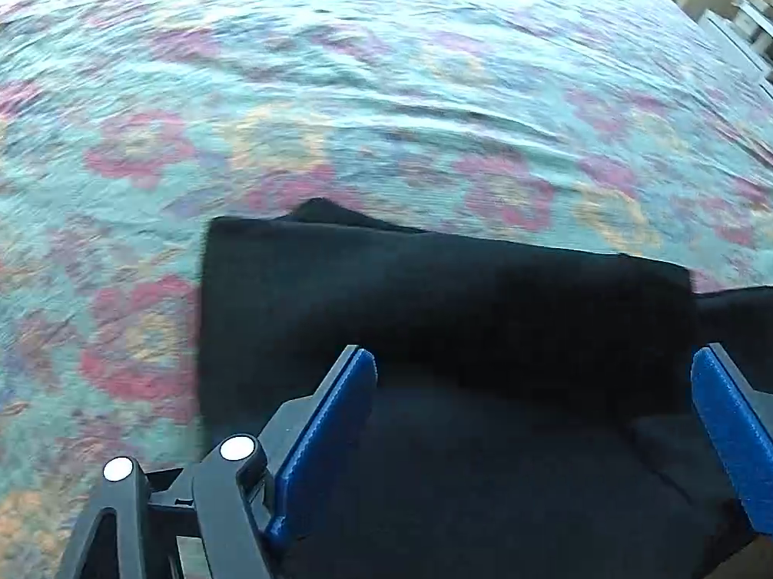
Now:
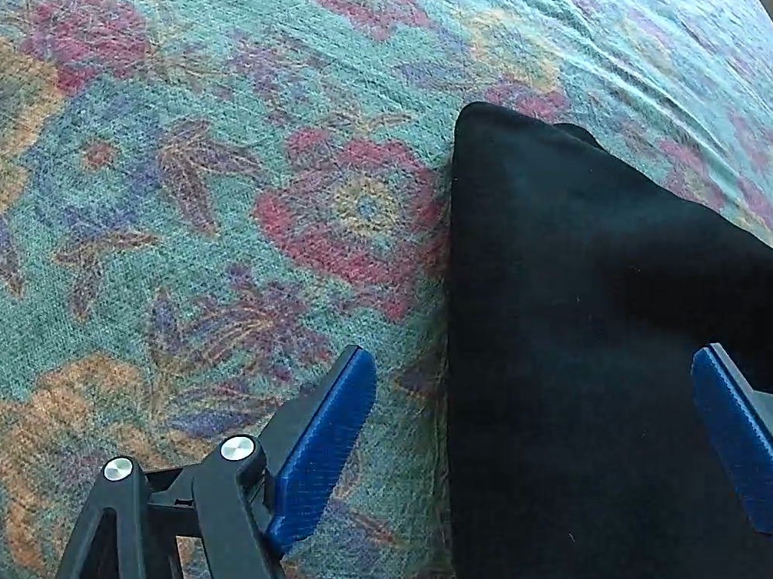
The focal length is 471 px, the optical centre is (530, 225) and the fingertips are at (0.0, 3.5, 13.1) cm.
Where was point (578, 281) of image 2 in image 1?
[307, 354]
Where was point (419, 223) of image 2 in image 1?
[194, 337]
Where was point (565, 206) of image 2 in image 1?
[281, 290]
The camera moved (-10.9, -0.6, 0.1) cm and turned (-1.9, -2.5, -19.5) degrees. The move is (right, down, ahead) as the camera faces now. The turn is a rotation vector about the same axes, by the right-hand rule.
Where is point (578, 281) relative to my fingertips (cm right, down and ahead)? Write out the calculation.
In image 1: (307, 354)
Lens distortion: too large to triangulate
Estimated depth ≈ 18.6 cm
Right of the camera = (x − centre x) × depth / focal length = (578 − 530) × 18.6 / 471 = 1.9 cm
Down from the camera = (y − centre y) × depth / focal length = (281 − 225) × 18.6 / 471 = 2.2 cm
From the fingertips = (right, down, depth) − fingertips = (1.9, 2.2, 18.6) − (0.0, 3.5, 13.1) = (1.9, -1.3, 5.5) cm
Between the fingers? no
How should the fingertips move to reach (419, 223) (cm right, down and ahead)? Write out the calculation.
In image 1: (194, 337)
Lens distortion: too large to triangulate
Estimated depth ≈ 17.4 cm
Right of the camera = (x − centre x) × depth / focal length = (419 − 530) × 17.4 / 471 = -4.1 cm
Down from the camera = (y − centre y) × depth / focal length = (223 − 225) × 17.4 / 471 = -0.1 cm
From the fingertips = (right, down, depth) − fingertips = (-4.1, -0.1, 17.4) − (0.0, 3.5, 13.1) = (-4.1, -3.6, 4.3) cm
Between the fingers? no
